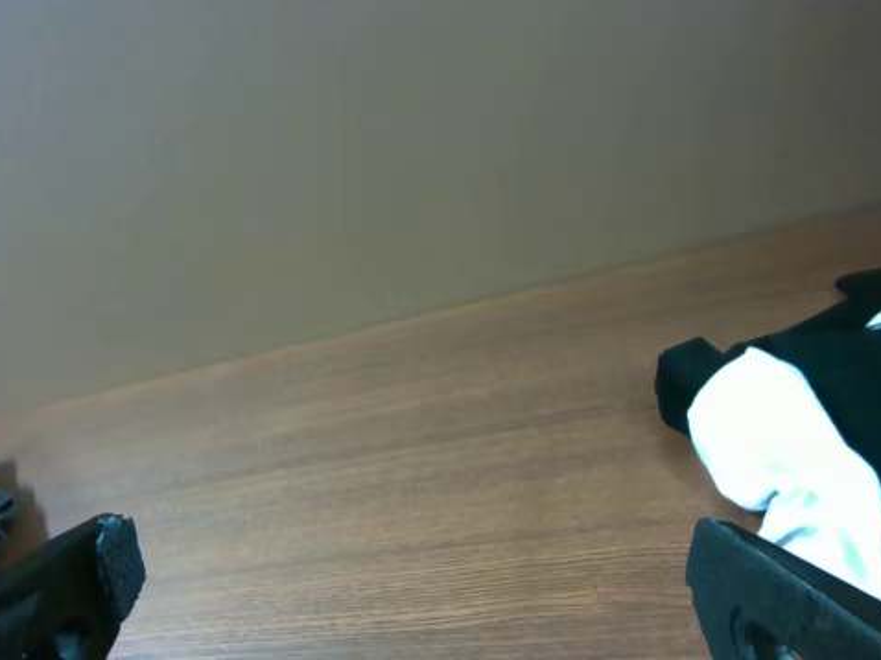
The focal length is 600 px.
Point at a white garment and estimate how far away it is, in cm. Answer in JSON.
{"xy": [786, 469], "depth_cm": 28.3}
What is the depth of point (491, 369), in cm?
50.3
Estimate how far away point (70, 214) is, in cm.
63.2
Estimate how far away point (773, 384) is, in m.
0.321
